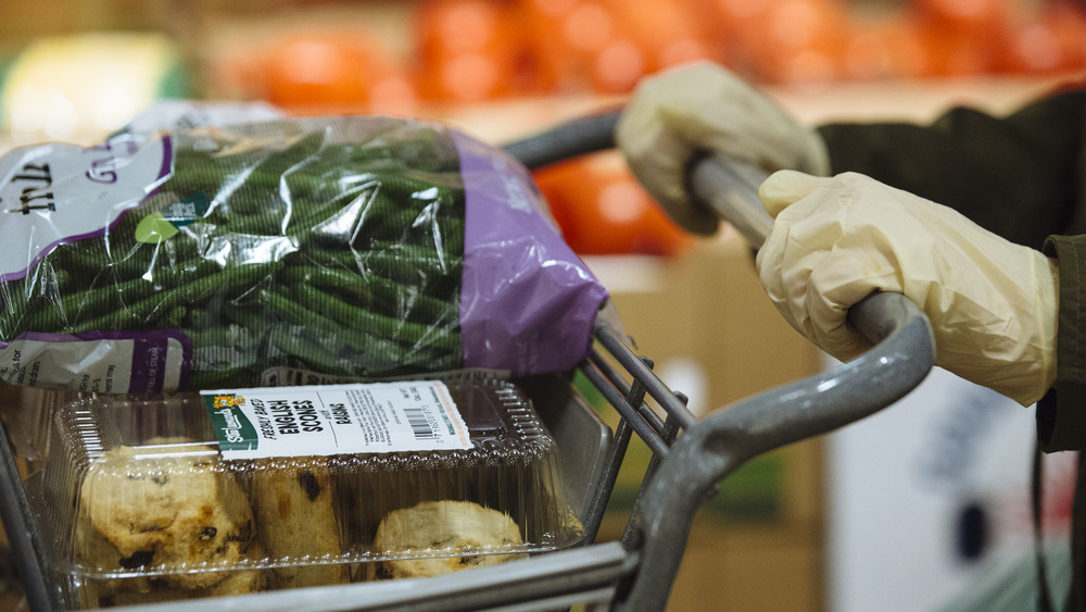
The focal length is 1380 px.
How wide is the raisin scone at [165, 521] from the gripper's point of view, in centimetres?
7.7 cm

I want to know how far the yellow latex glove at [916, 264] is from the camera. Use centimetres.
59.4 cm

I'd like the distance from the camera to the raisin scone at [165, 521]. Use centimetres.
59.8 cm

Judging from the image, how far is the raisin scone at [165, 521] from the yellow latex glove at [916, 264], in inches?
13.4 in

